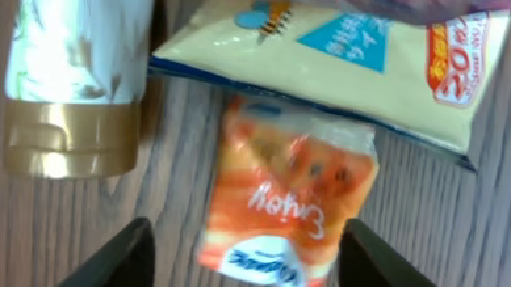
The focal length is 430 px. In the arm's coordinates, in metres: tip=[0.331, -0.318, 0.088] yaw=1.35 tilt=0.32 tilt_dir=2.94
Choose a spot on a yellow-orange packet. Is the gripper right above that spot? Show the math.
Yellow-orange packet: at (296, 165)
Spot straight below the gripper: (246, 161)
Error right in the image ≈ 0.019 m
Error up in the image ≈ -0.001 m
Image right, in the arm's axes = (cos(yaw), sin(yaw)) = (cos(1.35), sin(1.35)) = (0.219, 0.976)
Image up, in the arm's axes = (-sin(yaw), cos(yaw)) = (-0.976, 0.219)
Move = error right × image right + error up × image up = 0.019 × (0.219, 0.976) + (-0.001) × (-0.976, 0.219) = (0.005, 0.018) m
New position = tip + move = (0.331, -0.318) + (0.005, 0.018) = (0.336, -0.300) m
Distance to move = √(0.005² + 0.018²) = 0.019 m
Lined up (within 0.02 m)? 0.019 < 0.02, so yes
